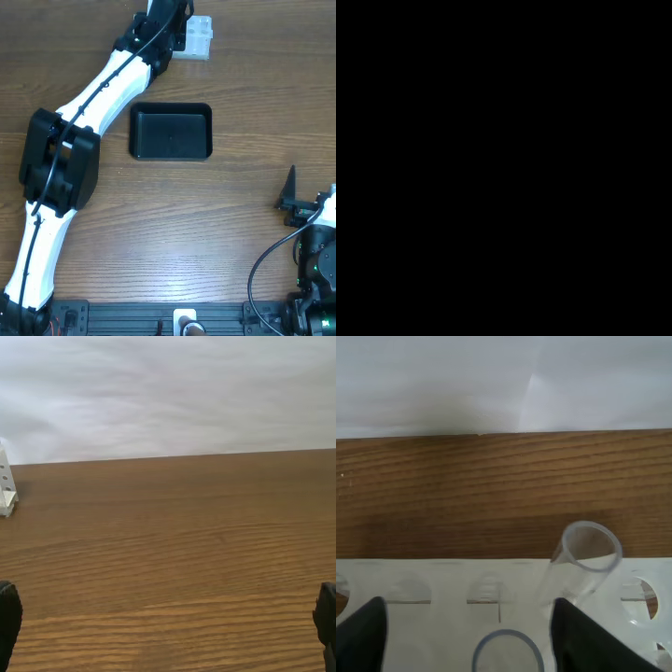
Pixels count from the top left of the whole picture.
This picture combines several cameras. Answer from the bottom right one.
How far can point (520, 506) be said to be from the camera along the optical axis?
23.8cm

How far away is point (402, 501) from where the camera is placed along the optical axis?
22.9cm

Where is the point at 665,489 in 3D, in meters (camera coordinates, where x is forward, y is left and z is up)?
(0.260, -0.129, 0.012)

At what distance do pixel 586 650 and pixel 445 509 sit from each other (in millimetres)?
173

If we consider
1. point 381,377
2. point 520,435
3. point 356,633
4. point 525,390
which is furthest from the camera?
point 520,435

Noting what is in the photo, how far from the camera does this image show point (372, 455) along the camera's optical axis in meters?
0.246

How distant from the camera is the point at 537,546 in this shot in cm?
22.5

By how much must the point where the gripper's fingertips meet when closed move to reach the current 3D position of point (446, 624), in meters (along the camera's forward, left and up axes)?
(0.016, 0.010, -0.010)

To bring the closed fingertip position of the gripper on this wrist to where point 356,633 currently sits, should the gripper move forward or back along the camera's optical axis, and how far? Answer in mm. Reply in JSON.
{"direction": "back", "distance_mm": 26}

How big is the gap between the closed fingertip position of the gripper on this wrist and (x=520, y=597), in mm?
29

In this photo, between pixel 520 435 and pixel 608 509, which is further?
pixel 520 435

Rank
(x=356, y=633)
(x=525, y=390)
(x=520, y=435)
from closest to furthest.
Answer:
(x=356, y=633)
(x=525, y=390)
(x=520, y=435)

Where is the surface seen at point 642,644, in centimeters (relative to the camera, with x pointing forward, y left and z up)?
(11.8, -5.1, -5.2)

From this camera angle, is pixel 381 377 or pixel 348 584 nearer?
pixel 348 584

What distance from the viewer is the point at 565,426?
0.890 ft

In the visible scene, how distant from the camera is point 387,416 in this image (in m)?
0.238

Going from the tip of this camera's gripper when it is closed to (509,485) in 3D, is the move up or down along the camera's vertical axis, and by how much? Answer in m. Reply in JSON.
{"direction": "up", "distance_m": 0.051}

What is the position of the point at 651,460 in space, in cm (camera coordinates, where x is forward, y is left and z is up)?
(27.2, -12.4, 3.7)

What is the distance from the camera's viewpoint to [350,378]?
0.662ft

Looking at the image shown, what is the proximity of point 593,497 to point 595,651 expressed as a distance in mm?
191

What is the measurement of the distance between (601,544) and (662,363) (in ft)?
0.440

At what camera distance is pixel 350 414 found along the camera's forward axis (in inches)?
9.10

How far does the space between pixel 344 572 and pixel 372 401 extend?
158 mm

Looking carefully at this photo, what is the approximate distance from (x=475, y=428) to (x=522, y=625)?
0.186 m

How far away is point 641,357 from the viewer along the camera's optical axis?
0.218m

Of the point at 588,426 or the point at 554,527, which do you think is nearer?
the point at 554,527

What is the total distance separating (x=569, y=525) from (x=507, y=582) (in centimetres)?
12.5
